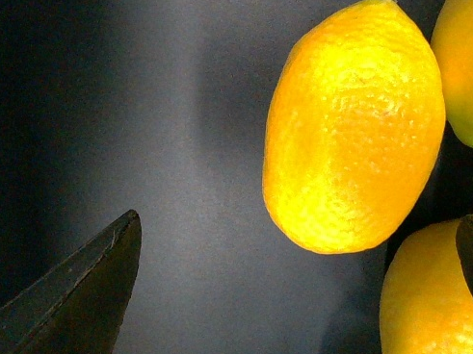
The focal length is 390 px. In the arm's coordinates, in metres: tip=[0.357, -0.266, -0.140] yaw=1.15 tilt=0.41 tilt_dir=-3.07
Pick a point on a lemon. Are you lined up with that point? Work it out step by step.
Lemon: at (354, 127)
Going straight down, the gripper lands at: (301, 214)
Gap right in the image ≈ 0.014 m
Gap up in the image ≈ 0.026 m
Image right, in the arm's axes = (cos(yaw), sin(yaw)) = (cos(1.15), sin(1.15)) = (0.408, 0.913)
Image up, in the arm's axes = (-sin(yaw), cos(yaw)) = (-0.913, 0.408)
Move = gap right · image right + gap up · image up = 0.014 · (0.408, 0.913) + 0.026 · (-0.913, 0.408) = (-0.018, 0.023) m
Goal = tip + move = (0.357, -0.266) + (-0.018, 0.023) = (0.339, -0.243) m
Length of the move = √((-0.018)² + 0.023²) = 0.029 m
Lined up (within 0.02 m)? 0.029 ≥ 0.02, so no
